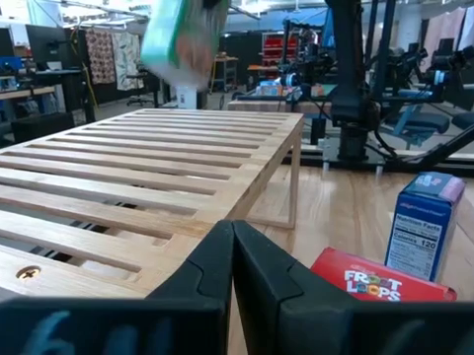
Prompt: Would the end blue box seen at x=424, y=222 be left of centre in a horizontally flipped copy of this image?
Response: yes

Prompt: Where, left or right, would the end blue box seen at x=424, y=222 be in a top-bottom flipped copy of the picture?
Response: right

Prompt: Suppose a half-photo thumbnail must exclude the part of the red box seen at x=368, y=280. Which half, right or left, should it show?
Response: left

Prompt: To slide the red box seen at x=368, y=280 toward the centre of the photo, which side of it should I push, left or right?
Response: right

